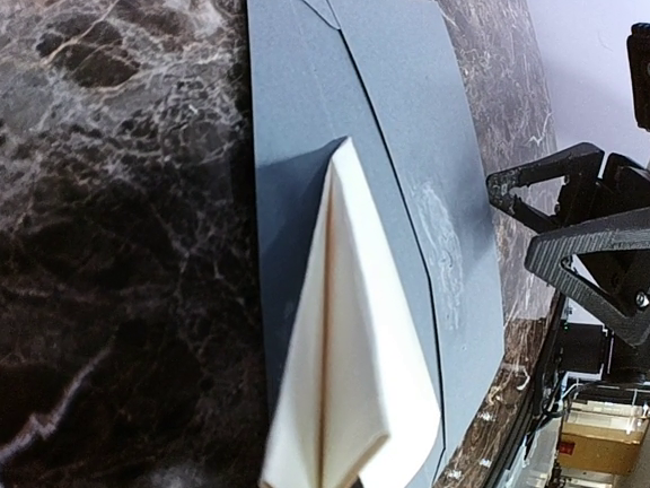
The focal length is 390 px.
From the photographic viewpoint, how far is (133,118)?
64mm

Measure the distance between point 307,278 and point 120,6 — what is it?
0.240 ft

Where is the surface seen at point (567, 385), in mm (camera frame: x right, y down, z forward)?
(312, 180, 409)

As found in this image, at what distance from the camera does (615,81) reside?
1.384ft

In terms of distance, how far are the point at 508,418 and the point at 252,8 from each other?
1.085 ft

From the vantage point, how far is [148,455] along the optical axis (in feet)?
0.214

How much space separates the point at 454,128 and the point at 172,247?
143 mm

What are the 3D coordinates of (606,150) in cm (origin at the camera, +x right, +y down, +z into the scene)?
(42.5, -14.1, 46.7)

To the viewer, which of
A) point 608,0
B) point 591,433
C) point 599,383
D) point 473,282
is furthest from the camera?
point 591,433

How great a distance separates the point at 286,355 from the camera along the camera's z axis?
0.092 metres

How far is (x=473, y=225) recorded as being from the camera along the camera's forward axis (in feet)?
0.605

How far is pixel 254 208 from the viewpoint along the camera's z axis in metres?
0.086

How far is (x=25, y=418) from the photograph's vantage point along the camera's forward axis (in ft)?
0.156

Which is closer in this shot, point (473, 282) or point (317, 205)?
point (317, 205)

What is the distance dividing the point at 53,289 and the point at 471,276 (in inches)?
6.84

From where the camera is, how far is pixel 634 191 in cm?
15.8

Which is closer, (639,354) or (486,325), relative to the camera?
(486,325)

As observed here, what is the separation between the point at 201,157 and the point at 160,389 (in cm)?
4.8

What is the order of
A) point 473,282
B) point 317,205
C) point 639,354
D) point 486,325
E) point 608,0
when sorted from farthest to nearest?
point 608,0
point 639,354
point 486,325
point 473,282
point 317,205

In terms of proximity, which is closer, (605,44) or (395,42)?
(395,42)

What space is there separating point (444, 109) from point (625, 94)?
0.491m

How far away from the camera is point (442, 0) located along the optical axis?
0.571 feet

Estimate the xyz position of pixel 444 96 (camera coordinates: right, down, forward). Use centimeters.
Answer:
(5.4, -6.7, 16.2)
